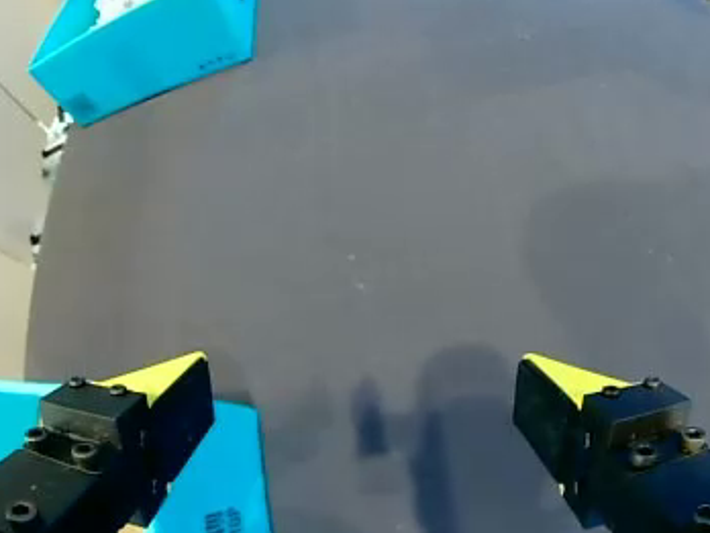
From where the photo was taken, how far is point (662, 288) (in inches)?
11.32

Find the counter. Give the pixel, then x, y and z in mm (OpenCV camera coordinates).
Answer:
[494,107], at (136, -151, 382)

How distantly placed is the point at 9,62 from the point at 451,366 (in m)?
2.29

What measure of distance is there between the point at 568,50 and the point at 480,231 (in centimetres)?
24.3

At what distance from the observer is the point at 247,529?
0.27 metres

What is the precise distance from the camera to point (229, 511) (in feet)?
0.84

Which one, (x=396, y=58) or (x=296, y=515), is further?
(x=396, y=58)

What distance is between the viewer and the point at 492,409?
297 mm

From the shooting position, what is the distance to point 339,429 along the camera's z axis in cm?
32.0

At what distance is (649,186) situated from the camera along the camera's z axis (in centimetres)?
31.6

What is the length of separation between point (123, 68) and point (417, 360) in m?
0.49

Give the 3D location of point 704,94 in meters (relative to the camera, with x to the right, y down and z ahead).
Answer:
(0.380, -0.167, 0.324)

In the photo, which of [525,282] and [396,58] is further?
[396,58]

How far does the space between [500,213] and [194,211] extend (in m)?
0.30

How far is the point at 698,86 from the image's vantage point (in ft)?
1.08

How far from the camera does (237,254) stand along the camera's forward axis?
39.5 cm

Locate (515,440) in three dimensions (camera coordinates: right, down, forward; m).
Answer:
(0.115, 0.131, 0.285)
